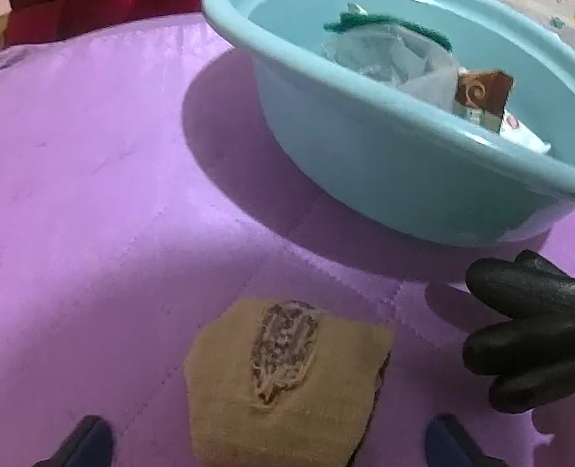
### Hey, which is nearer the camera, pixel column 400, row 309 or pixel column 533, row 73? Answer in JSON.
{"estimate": "pixel column 400, row 309"}

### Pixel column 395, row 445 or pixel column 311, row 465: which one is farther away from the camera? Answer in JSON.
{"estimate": "pixel column 395, row 445"}

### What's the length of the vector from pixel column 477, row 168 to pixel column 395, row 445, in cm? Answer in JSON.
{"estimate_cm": 11.2}

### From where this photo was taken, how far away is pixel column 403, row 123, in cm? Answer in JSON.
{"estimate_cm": 10.8}

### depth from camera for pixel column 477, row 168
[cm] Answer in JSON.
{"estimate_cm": 12.4}

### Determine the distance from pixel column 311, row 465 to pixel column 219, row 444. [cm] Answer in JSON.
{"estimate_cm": 2.8}

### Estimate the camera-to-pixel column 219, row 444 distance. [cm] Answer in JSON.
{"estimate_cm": 10.0}

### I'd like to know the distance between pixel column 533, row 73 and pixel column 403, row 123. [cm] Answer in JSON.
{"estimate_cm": 23.8}

